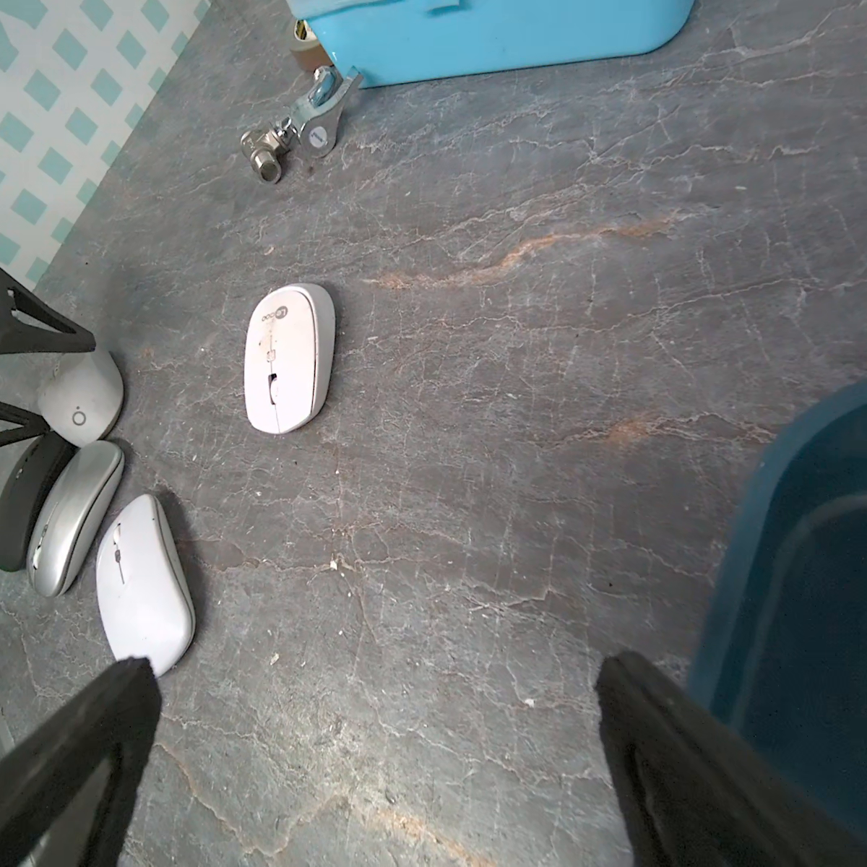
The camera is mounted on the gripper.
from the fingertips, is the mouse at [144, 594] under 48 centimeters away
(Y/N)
Y

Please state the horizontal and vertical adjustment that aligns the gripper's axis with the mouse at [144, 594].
left: 13.8 centimeters, down: 12.5 centimeters

